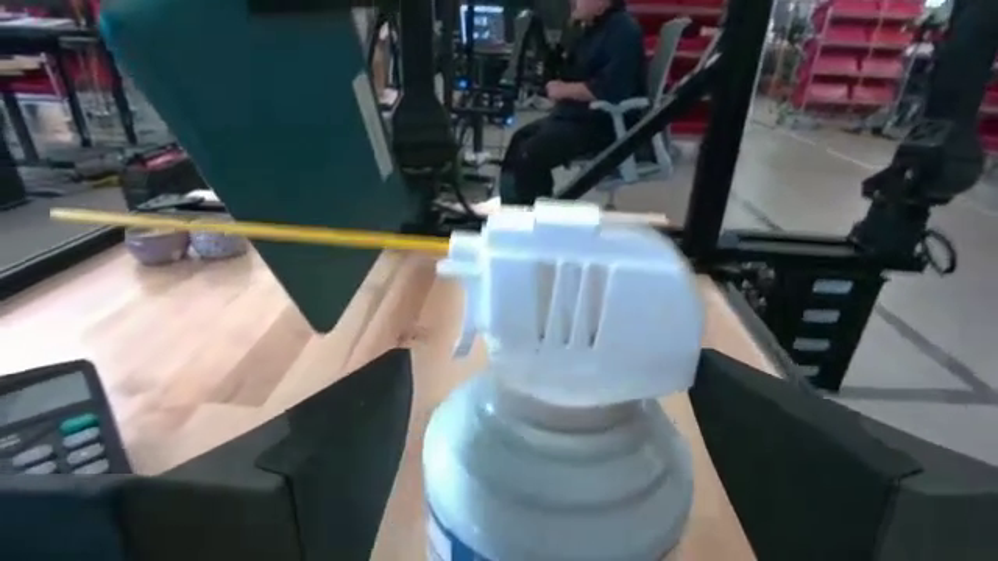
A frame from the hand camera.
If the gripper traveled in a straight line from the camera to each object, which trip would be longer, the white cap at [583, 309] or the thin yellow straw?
The thin yellow straw.
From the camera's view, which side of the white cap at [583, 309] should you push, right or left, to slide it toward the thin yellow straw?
Right.
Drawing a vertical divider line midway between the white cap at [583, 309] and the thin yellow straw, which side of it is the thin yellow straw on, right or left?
Left.
